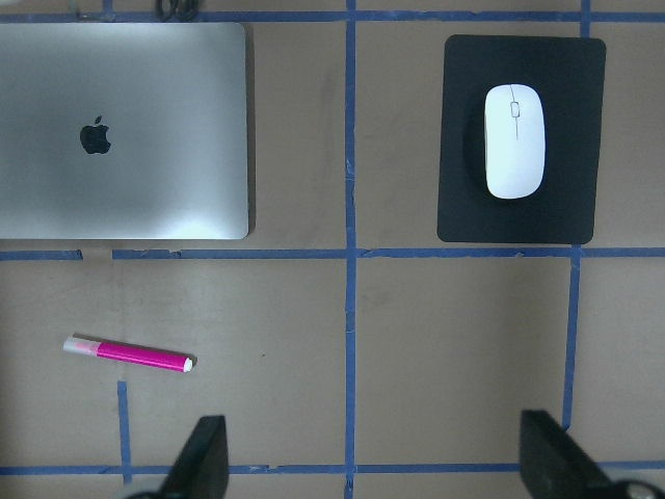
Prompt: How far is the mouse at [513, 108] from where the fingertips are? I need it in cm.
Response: around 39.3 centimetres

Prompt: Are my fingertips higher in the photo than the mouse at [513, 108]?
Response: no

